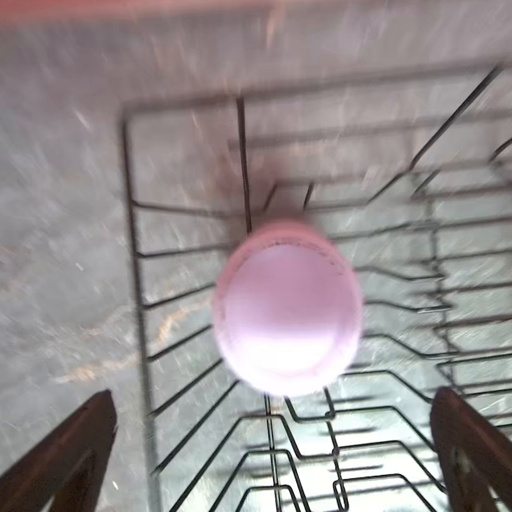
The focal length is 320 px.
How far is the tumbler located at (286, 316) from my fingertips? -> 37 millimeters, roughly.
